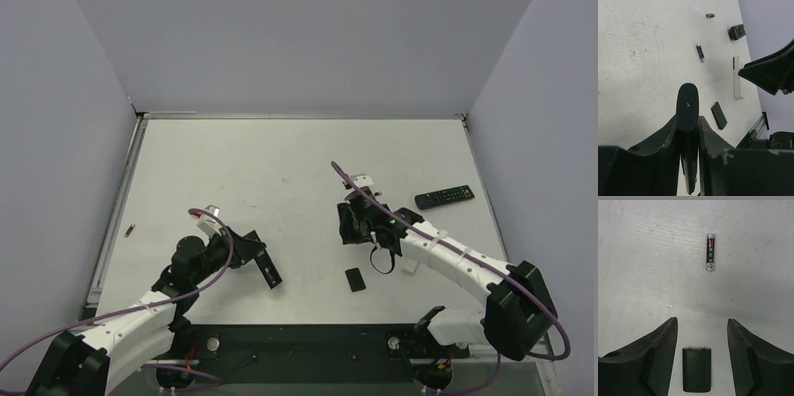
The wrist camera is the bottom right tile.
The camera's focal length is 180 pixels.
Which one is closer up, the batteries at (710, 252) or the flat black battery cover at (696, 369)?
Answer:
The batteries.
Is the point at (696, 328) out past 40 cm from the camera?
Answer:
No.
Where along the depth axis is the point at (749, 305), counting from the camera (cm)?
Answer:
22.6 cm.
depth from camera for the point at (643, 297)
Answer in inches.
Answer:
9.3 in.
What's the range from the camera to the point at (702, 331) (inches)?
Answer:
9.4 in.
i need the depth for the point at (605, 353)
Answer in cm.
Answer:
25.7 cm.
